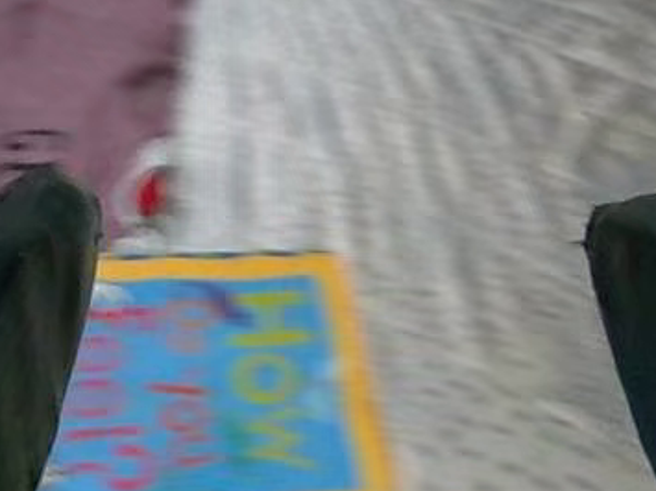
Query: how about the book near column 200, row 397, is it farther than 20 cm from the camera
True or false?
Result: true
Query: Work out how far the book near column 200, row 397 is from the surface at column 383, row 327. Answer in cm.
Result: about 11.5 cm
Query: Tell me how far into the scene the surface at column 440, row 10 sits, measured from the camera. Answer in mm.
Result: about 749 mm
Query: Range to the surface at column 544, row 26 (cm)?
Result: about 73.5 cm
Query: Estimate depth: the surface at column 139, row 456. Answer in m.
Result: about 0.354 m
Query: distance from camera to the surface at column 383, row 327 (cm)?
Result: about 43.7 cm
